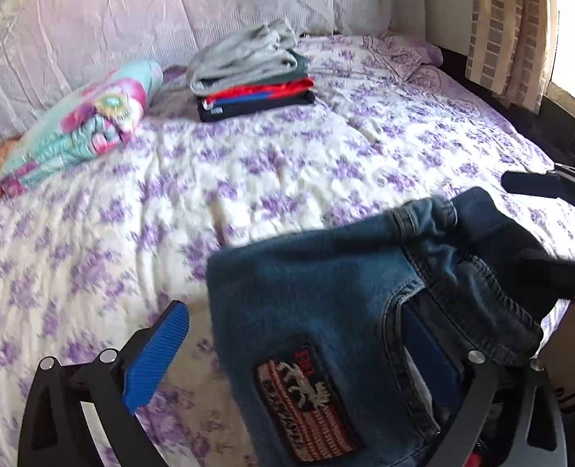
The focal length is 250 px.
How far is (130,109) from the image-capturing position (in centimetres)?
40.5

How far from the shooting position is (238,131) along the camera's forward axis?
0.42 meters

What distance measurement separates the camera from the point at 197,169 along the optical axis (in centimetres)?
34.0

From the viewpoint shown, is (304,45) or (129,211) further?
(304,45)

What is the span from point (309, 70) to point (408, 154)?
45.7 cm

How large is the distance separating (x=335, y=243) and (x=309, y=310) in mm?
38

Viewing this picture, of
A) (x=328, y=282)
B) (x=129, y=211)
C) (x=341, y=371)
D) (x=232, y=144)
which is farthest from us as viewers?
(x=232, y=144)

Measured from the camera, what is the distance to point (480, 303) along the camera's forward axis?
0.343 feet

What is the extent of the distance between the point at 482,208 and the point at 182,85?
80.8 centimetres

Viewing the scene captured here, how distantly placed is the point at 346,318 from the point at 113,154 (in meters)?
0.47

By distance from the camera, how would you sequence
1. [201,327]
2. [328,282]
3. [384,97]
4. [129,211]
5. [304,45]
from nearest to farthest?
[328,282], [201,327], [129,211], [384,97], [304,45]

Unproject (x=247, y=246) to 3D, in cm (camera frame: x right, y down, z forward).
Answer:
(-2.4, 0.8, 15.3)

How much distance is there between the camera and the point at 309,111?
464 millimetres

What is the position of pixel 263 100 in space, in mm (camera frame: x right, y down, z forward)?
(-51, -276, 476)

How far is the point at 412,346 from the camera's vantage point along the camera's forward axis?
89 mm

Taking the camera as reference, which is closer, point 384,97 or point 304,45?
point 384,97

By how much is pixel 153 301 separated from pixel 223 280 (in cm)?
10.9

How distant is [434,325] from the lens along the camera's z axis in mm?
84

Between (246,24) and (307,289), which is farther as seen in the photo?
(246,24)

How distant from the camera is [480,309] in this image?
10.3 cm

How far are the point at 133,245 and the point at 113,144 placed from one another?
293 millimetres

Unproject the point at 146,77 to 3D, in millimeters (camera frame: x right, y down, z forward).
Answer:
(-382, -418, 508)

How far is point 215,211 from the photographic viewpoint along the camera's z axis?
0.28m
